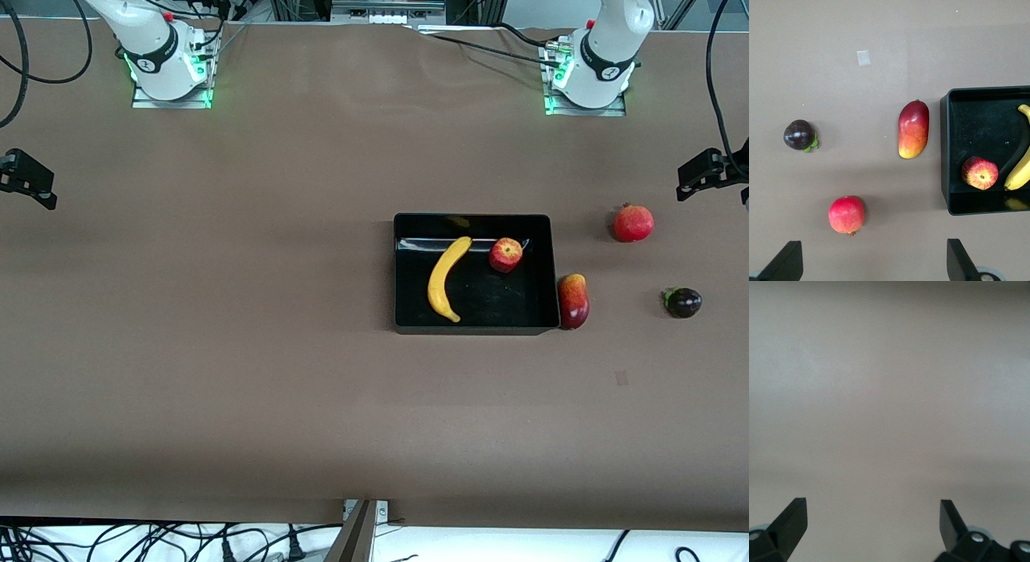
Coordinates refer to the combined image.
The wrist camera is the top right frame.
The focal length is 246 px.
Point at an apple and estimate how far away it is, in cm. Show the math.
Pixel: (979, 173)
Opposite edges: (962, 166), (996, 180)
Size in pixels = √((996 − 962)² + (180 − 166)²) = 37 px
Physical size ≈ 7.3 cm
Depth = focal length × physical size / size in pixels = 246 × 7.3 / 37 = 48.5 cm
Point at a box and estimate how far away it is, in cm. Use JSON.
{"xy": [945, 157], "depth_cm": 47.6}
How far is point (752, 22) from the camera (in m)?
0.496
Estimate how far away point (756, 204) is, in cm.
56.5
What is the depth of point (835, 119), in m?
0.534
